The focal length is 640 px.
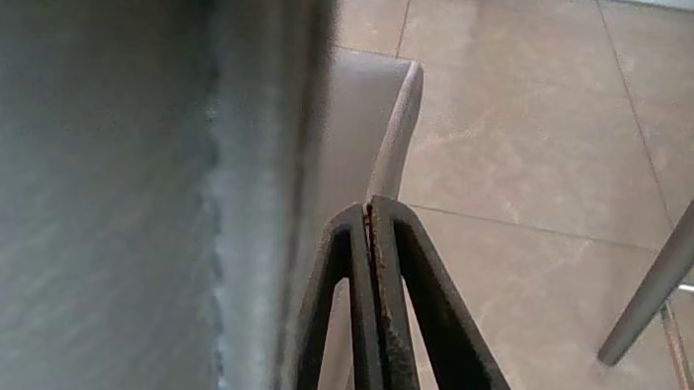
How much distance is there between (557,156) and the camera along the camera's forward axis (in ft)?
4.872

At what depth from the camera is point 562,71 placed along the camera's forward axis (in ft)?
5.975

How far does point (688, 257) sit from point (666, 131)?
2.916ft

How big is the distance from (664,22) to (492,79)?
821 mm

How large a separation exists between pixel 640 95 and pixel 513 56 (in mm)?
353

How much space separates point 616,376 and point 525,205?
0.422 metres

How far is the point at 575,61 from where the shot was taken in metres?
1.886

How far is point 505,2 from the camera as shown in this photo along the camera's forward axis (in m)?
2.173

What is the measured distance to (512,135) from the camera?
1531 mm

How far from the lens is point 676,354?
41.44 inches

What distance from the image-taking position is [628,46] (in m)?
1.993

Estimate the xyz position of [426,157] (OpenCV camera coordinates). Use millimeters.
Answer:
(175, -79, 1418)

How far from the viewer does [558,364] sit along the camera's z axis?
100.9 cm

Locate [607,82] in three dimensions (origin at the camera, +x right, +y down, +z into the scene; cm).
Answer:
(71.7, -30.6, 180.7)

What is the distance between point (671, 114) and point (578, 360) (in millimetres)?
956

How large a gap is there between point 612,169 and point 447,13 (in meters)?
0.819

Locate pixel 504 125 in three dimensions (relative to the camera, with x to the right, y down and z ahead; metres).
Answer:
(0.378, -0.162, 1.560)

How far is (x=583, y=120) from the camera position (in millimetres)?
1628
